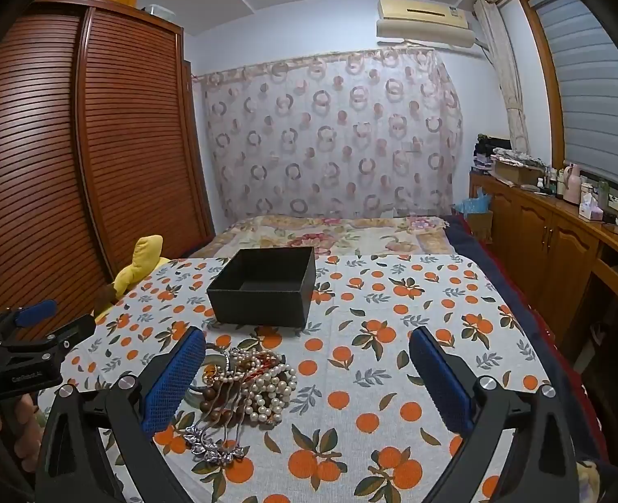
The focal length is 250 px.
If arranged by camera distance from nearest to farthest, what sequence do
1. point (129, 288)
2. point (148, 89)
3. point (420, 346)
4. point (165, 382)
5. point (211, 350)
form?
point (165, 382), point (420, 346), point (211, 350), point (129, 288), point (148, 89)

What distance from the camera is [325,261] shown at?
0.47m

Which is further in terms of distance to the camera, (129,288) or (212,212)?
(212,212)

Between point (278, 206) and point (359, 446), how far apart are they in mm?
2262

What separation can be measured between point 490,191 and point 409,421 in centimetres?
201.9

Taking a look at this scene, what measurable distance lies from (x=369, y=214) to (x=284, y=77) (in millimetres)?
1477

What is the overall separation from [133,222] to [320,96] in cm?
176.1

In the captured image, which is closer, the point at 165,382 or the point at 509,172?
the point at 165,382

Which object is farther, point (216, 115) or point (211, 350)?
point (216, 115)

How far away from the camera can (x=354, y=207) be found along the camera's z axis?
2220 mm

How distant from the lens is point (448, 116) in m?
1.69

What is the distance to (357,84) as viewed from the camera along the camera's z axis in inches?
69.32

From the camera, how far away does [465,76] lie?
1495 millimetres

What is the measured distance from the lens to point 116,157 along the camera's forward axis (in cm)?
75.3

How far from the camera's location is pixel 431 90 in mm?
1633

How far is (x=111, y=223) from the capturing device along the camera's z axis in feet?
2.48

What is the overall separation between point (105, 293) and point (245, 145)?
1.96 m

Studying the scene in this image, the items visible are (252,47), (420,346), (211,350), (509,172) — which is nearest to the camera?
(420,346)

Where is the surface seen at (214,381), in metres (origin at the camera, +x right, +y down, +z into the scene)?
(-0.093, 0.128, 0.212)

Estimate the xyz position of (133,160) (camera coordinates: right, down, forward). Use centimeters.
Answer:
(-77.0, -40.8, 85.6)

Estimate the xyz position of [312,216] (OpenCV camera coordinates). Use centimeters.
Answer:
(3.0, -32.5, 231.8)

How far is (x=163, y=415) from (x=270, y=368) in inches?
6.72

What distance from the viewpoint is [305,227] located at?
1512 millimetres
